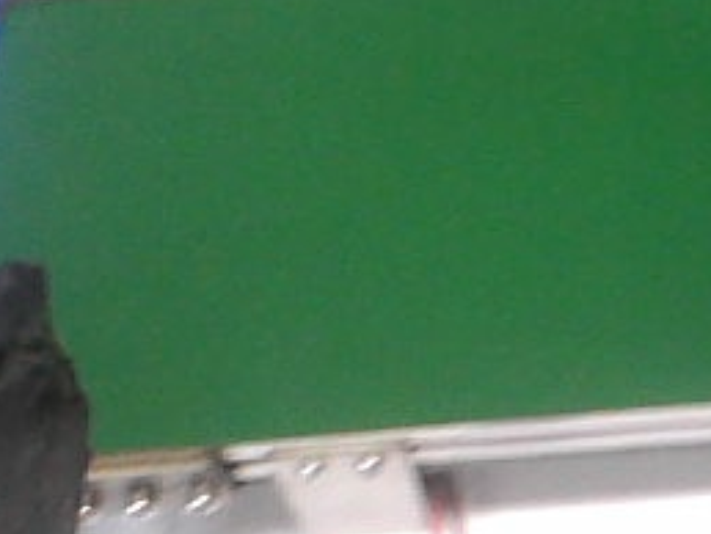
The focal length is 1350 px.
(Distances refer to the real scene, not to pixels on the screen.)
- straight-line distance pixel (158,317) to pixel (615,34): 15.0 centimeters
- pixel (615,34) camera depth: 38.5 centimeters
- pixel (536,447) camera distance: 34.2 centimeters
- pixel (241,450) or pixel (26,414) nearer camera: Pixel (26,414)
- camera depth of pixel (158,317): 36.6 centimeters
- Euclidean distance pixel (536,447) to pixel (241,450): 7.2 centimeters
